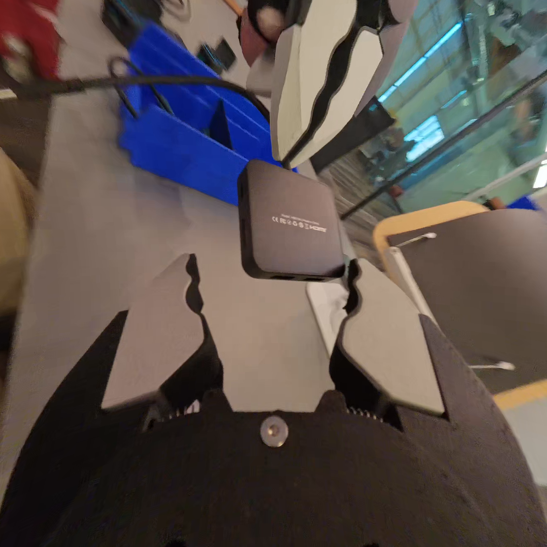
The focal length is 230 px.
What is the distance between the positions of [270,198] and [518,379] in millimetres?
469

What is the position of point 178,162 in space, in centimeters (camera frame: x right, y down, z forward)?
(-13.8, -16.1, 33.3)

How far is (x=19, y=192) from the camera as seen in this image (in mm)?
256

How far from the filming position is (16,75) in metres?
0.975

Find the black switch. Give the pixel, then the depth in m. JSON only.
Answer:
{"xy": [288, 228], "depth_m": 0.113}

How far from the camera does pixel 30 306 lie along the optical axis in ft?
0.630

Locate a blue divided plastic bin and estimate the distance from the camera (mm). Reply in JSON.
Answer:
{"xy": [183, 142], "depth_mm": 303}

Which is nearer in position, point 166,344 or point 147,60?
point 166,344

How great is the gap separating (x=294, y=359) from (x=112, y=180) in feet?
1.190

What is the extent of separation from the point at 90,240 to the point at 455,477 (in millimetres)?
316

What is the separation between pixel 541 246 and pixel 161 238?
0.667m

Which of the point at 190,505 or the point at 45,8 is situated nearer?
the point at 190,505

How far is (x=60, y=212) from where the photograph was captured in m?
0.239

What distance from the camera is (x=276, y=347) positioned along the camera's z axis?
357 mm

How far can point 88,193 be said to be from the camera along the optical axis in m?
0.268

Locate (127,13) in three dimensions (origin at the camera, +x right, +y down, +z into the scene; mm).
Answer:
(-272, -485, 428)

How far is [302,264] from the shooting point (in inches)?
4.43

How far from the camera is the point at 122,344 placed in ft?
0.234
